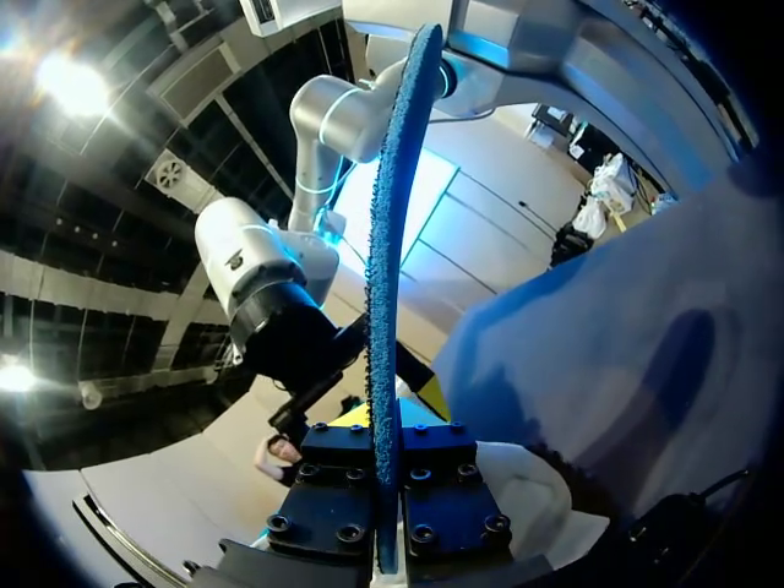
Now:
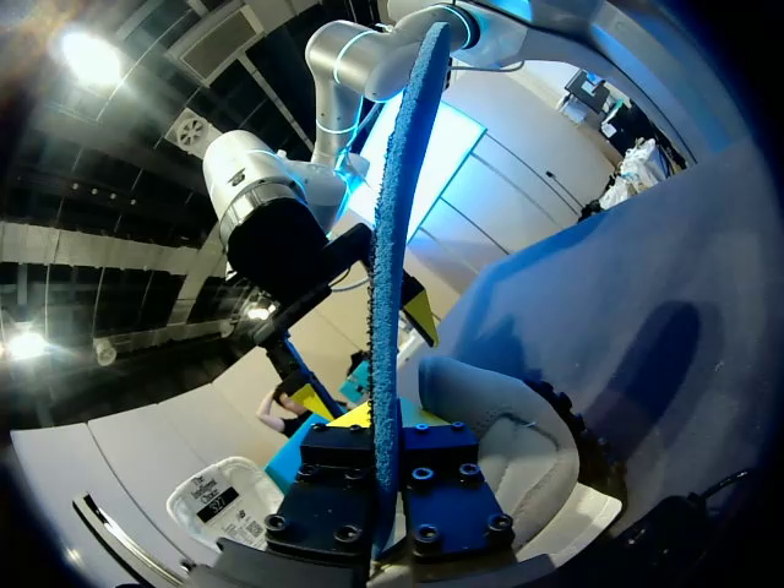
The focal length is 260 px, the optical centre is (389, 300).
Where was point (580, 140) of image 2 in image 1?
[549, 165]
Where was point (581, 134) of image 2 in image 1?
[550, 158]
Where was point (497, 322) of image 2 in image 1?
[488, 371]
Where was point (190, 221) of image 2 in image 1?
[170, 266]
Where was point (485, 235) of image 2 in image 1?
[464, 271]
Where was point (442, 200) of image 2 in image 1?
[420, 241]
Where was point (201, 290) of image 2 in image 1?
[184, 337]
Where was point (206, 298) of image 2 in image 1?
[189, 344]
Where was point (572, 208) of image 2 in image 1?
[547, 234]
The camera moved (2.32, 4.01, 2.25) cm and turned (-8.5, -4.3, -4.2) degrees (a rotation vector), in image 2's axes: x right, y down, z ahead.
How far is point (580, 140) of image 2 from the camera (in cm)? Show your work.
Same point in image 1: (549, 165)
Lens distortion: too large to triangulate
Depth by eye ~ 165.6 cm
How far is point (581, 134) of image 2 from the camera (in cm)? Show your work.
Same point in image 1: (550, 158)
Lens distortion: too large to triangulate
Depth by eye ~ 163.4 cm
